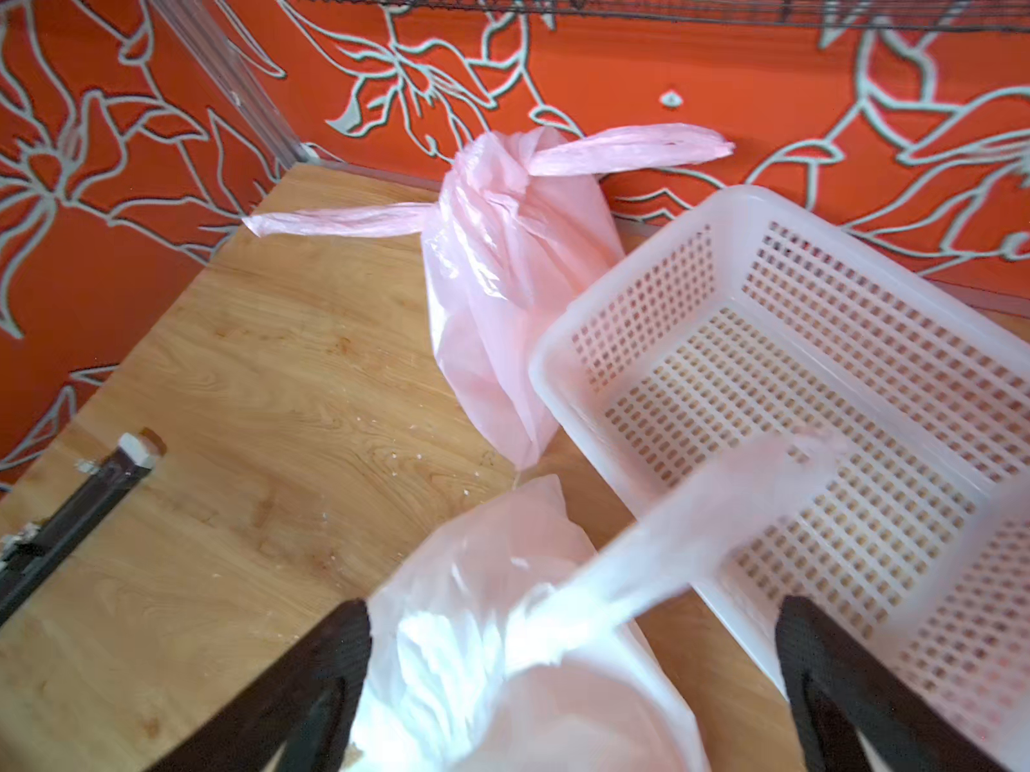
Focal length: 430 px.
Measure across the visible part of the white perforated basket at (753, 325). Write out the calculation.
Physical size: about 27.0 cm
Edge pixels: (743, 646), (959, 302)
Size in pixels = sqrt((959 - 743)^2 + (646 - 302)^2) = 406 px
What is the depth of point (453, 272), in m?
0.333
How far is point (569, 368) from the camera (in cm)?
35.4
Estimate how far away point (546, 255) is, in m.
0.346
